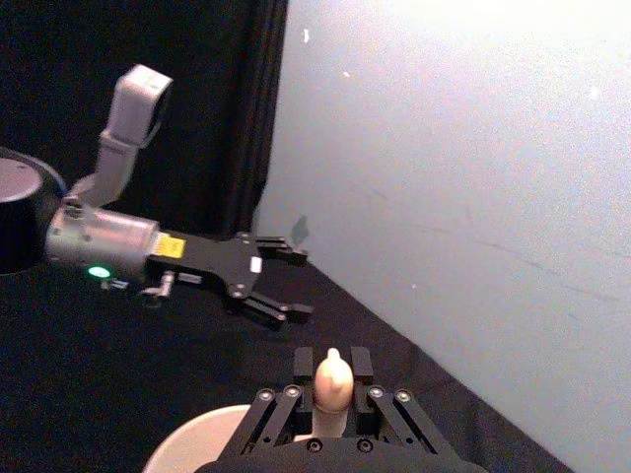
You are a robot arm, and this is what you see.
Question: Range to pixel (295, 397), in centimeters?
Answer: Somewhere near 13.0 cm.

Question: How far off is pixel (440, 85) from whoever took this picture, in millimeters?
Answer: Depth: 535 mm.

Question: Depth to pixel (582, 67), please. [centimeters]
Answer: Somewhere near 38.8 cm.

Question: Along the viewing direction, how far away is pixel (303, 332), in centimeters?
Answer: About 52.4 cm from the camera.

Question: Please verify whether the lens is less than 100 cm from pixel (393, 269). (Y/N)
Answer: Y

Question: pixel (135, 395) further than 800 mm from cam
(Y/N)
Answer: N

